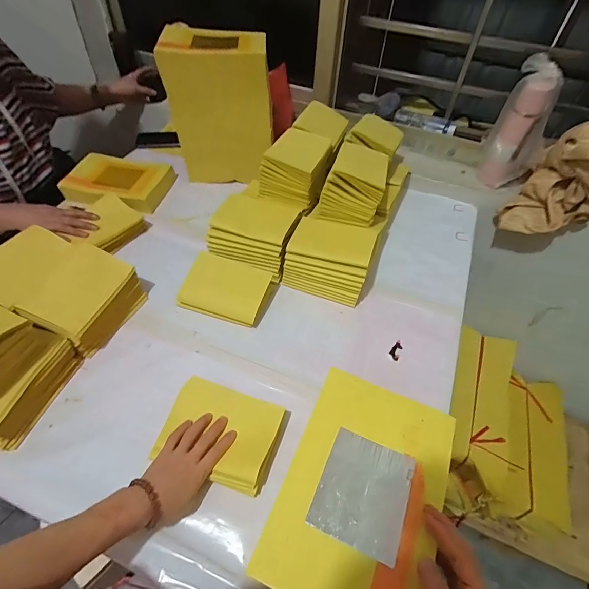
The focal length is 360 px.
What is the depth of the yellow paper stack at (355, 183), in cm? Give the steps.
Endpoints: (367, 147), (337, 222)
Real size ~ 17.7 cm
Size in pixels = sqrt((367 - 337)**2 + (222 - 147)**2) = 81 px
Depth = focal length * real size / size in pixels = 360 * 17.7 / 81 = 78.7 cm
